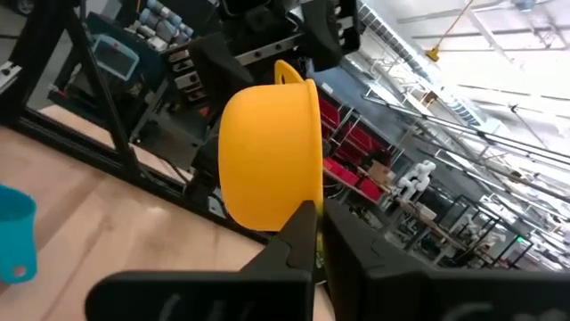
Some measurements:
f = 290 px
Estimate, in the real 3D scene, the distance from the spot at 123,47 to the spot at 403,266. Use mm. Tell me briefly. 2533 mm or so.
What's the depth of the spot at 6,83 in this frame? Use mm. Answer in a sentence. That's 446 mm.
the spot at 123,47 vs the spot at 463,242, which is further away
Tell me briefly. Probably the spot at 463,242.
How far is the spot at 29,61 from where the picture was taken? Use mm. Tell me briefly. Looks like 459 mm.
